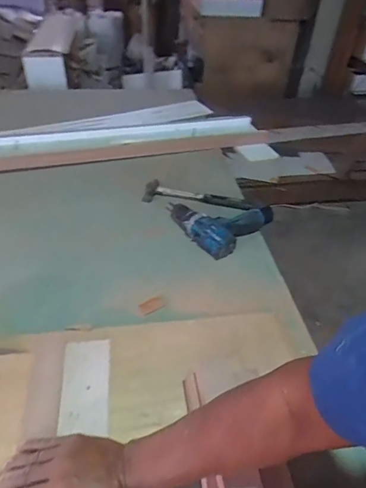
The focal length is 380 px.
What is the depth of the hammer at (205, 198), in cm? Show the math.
Opposite edges: (142, 196), (253, 205)
True size parallel to the image plane ~ 29.6 cm
Apparent size = sqrt((253 - 142)**2 + (205 - 196)**2) = 111 px
Depth = focal length * true size / apparent size = 380 * 29.6 / 111 = 101.3 cm
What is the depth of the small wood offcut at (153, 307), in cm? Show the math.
Opposite edges: (140, 311), (164, 299)
True size parallel to the image plane ~ 5.2 cm
Apparent size = sqrt((164 - 140)**2 + (311 - 299)**2) = 27 px
Depth = focal length * true size / apparent size = 380 * 5.2 / 27 = 73.2 cm
